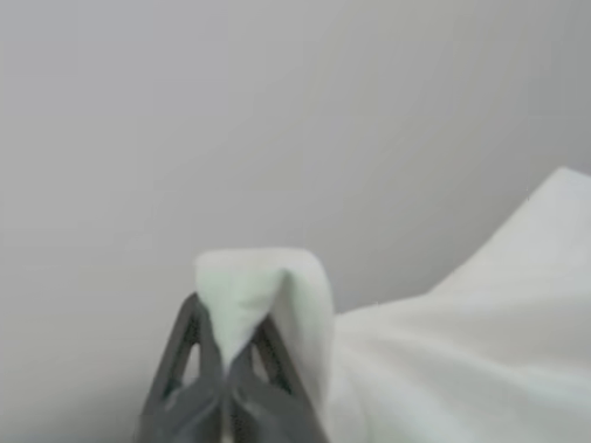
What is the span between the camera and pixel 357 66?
0.347 metres

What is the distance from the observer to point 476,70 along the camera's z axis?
1.241 feet

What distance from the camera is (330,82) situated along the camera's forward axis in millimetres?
349

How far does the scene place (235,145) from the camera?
14.09 inches

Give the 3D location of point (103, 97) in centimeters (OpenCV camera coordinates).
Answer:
(-10.6, -6.8, 30.7)

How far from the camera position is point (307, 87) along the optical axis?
346 millimetres

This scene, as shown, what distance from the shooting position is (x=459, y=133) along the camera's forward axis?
0.412 m

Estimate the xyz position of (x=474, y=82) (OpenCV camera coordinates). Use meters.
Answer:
(0.113, -0.089, 0.384)

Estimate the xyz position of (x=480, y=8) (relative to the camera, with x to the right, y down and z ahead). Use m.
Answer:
(0.106, -0.124, 0.348)

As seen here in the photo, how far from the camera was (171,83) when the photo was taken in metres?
0.314

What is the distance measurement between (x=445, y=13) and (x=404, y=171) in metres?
0.116

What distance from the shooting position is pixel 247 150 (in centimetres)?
36.4

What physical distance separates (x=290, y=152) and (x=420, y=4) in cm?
11.5

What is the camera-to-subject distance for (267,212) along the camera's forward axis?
406 millimetres
